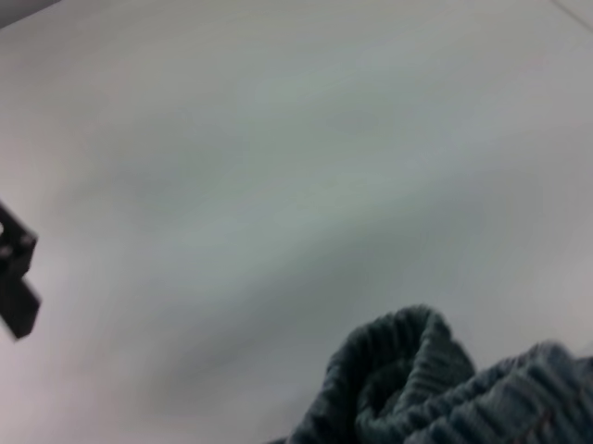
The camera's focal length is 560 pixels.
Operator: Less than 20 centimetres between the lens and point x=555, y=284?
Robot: no
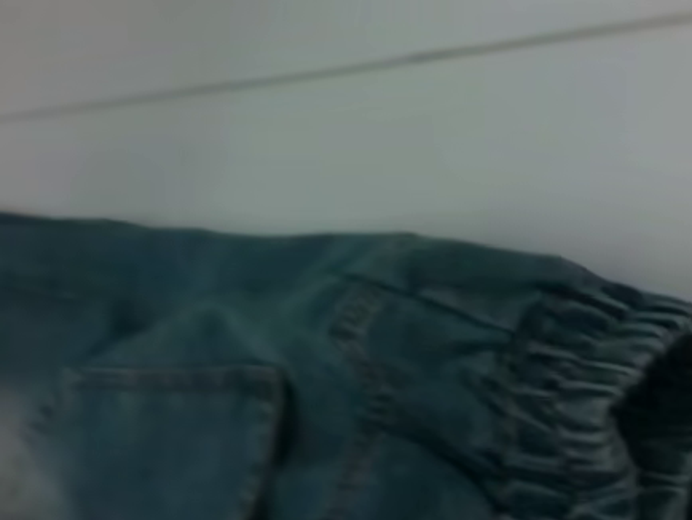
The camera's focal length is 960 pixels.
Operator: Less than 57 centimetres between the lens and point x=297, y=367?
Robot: yes
